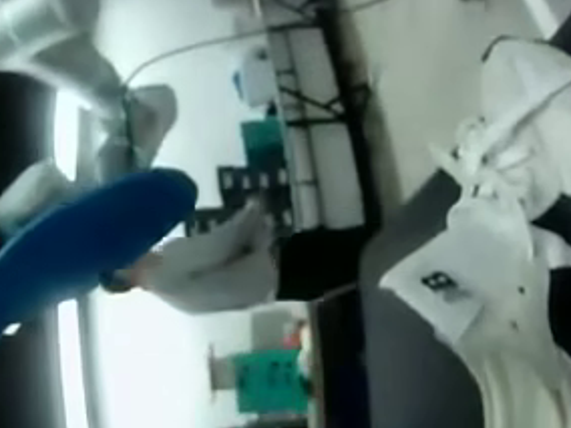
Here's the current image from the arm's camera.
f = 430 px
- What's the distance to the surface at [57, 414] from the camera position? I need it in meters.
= 2.66
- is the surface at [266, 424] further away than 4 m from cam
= no
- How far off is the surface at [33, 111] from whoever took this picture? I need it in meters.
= 3.41
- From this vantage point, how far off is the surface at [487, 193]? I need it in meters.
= 0.21
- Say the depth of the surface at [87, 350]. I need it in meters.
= 3.02
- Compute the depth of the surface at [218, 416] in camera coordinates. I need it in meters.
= 2.89
